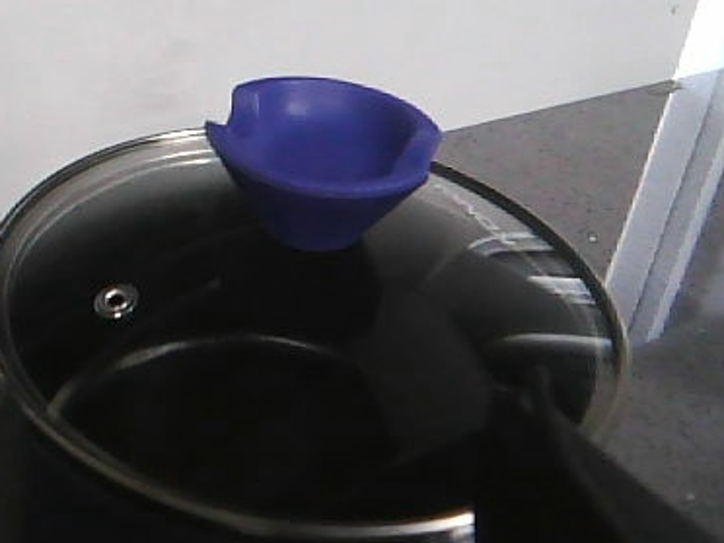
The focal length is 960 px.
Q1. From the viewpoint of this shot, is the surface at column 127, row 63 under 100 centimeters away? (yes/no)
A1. Yes.

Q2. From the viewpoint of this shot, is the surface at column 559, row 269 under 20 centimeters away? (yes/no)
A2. No.

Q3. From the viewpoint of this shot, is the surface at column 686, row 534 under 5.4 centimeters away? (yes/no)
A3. No.

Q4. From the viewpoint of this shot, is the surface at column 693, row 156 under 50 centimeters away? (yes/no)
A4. No.

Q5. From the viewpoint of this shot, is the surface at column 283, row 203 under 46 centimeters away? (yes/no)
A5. Yes.

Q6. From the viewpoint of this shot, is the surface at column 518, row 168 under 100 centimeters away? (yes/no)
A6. Yes.

